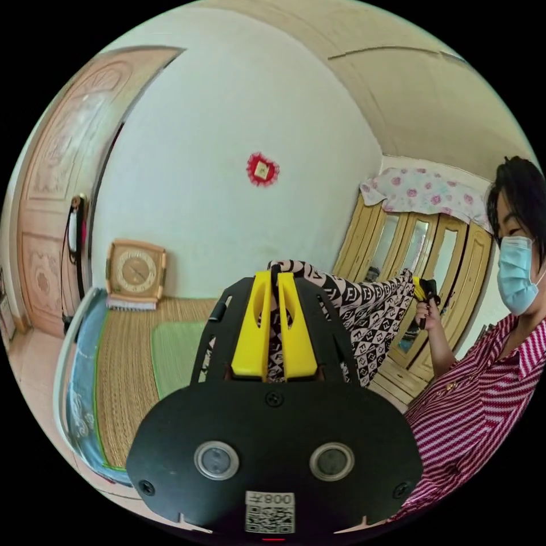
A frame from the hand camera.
What's the distance from my viewpoint to point x=240, y=232? Measure in meters.
1.31

From the camera, how far is point x=333, y=140? Measure in meters.
1.50

Can you tell how far point x=160, y=307 is from the camera? Measure in meters.
0.95

